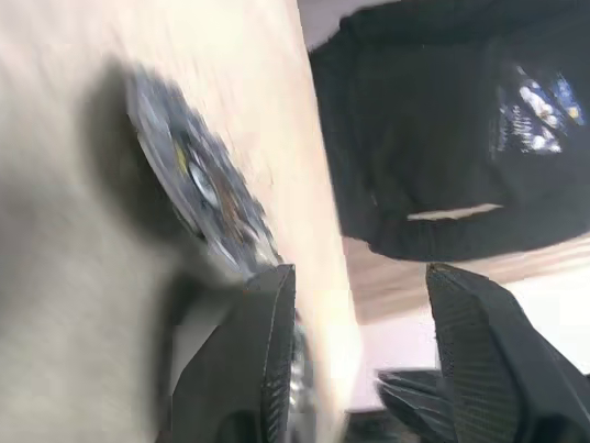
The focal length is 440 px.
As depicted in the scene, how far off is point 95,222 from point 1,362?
0.152 ft

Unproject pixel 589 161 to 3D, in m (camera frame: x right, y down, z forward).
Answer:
(0.575, -0.119, 0.826)

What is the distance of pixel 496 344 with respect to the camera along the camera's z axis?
67 millimetres

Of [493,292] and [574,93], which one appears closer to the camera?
[493,292]

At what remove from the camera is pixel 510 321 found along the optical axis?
0.232 ft

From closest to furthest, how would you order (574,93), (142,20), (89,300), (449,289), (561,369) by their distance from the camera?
(561,369) → (449,289) → (89,300) → (142,20) → (574,93)

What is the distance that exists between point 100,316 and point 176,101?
81 millimetres

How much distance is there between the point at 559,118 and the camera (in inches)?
32.28

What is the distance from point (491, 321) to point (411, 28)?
3.054ft

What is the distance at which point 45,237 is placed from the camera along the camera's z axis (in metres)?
0.107

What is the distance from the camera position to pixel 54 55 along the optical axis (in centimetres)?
12.6

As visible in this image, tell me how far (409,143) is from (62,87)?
80.5 centimetres

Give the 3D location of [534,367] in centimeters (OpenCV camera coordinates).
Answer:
(3.6, 2.2, 6.2)

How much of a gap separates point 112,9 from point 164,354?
12.3 centimetres

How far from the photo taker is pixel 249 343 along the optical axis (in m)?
0.071

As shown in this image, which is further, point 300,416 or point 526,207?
point 526,207

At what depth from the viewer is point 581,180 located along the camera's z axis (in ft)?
2.733

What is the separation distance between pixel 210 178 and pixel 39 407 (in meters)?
0.088

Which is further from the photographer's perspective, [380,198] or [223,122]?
[380,198]

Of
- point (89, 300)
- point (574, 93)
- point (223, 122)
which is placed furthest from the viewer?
point (574, 93)

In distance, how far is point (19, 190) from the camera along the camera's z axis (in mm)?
103

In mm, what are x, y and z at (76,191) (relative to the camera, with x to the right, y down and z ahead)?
(-60, -8, 121)

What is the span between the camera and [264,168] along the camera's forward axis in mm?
304
